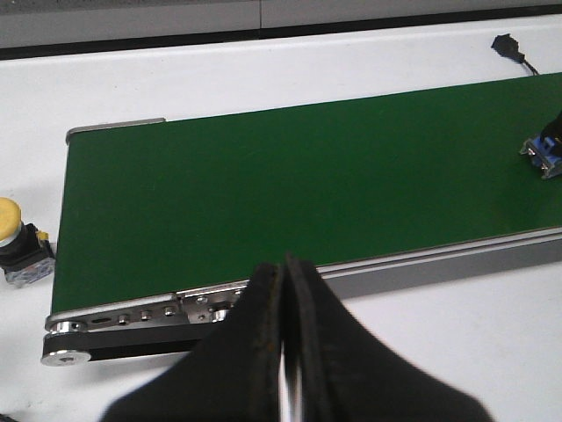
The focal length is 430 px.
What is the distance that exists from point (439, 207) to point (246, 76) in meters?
0.278

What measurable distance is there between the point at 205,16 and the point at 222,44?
0.121 ft

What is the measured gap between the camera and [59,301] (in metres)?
0.274

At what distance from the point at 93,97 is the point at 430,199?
1.201ft

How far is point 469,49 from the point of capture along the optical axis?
1.762 ft

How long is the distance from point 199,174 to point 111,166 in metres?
0.069

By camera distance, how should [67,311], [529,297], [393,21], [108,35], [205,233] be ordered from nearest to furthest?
[67,311] < [205,233] < [529,297] < [108,35] < [393,21]

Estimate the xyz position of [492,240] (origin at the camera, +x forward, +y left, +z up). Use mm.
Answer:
(310, -151, -35)

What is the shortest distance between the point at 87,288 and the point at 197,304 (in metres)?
0.071

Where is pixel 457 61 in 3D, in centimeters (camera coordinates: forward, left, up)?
(52.4, -21.3, 15.7)

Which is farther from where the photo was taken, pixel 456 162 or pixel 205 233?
pixel 456 162

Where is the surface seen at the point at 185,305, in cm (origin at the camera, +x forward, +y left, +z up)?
(28.7, 6.4, -7.6)

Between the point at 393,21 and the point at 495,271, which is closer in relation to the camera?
the point at 495,271

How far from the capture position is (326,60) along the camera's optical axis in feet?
1.705

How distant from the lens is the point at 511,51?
52.1cm

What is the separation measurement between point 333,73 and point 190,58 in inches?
6.68

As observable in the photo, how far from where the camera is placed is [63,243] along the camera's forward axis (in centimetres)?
29.7

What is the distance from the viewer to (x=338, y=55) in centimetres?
52.5

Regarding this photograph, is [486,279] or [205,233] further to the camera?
[486,279]

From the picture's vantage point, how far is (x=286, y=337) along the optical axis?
0.100 metres

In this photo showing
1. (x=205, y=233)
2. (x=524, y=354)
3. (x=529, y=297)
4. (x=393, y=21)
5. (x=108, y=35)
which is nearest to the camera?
(x=205, y=233)

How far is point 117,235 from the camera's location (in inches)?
11.89

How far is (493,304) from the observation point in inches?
14.00
